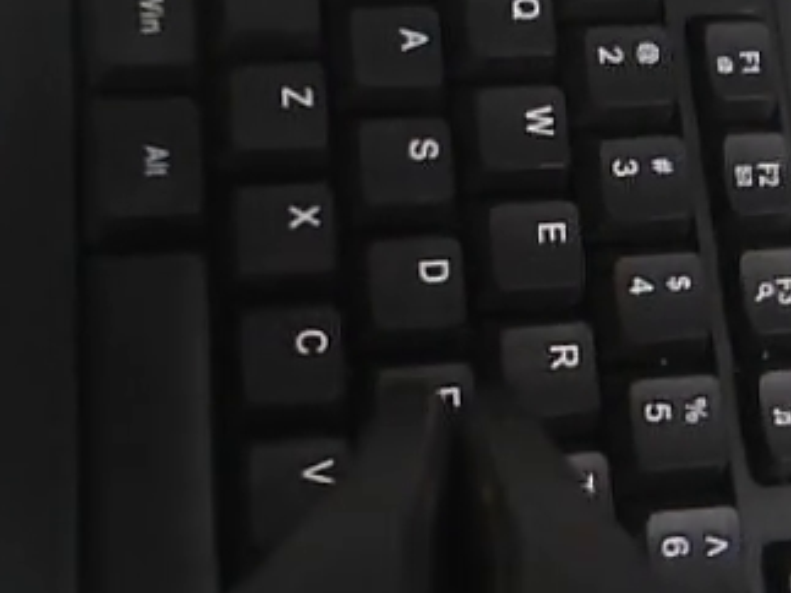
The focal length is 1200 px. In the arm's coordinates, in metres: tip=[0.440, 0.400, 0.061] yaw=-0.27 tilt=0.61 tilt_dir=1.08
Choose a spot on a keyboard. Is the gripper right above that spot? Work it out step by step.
Keyboard: at (356, 94)
Spot straight below the gripper: (365, 518)
Offset right in the picture: about -0.006 m
Offset up in the picture: about 0.064 m
Picture right, in the arm's axes = (cos(yaw), sin(yaw)) = (cos(-0.27), sin(-0.27)) = (0.964, -0.267)
Picture up, in the arm's axes = (-sin(yaw), cos(yaw)) = (0.267, 0.964)
Move = offset right * picture right + offset up * picture up = -0.006 * (0.964, -0.267) + 0.064 * (0.267, 0.964) = (0.011, 0.063) m
Target = tip + move = (0.440, 0.400) + (0.011, 0.063) = (0.451, 0.463) m
Distance to move = sqrt(0.011^2 + 0.063^2) = 0.064 m
Lined up (within 0.02 m)? 0.064 >= 0.02, so no
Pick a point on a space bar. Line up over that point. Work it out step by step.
Space bar: at (150, 540)
Spot straight below the gripper: (365, 518)
Offset right in the picture: about -0.031 m
Offset up in the picture: about -0.002 m
Picture right, in the arm's axes = (cos(yaw), sin(yaw)) = (cos(-0.27), sin(-0.27)) = (0.964, -0.267)
Picture up, in the arm's axes = (-sin(yaw), cos(yaw)) = (0.267, 0.964)
Move = offset right * picture right + offset up * picture up = -0.031 * (0.964, -0.267) + (-0.002) * (0.267, 0.964) = (-0.030, 0.006) m
Target = tip + move = (0.440, 0.400) + (-0.030, 0.006) = (0.410, 0.406) m
Distance to move = sqrt((-0.030)^2 + 0.006^2) = 0.031 m
Already lined up (within 0.02 m)? 0.031 >= 0.02, so no
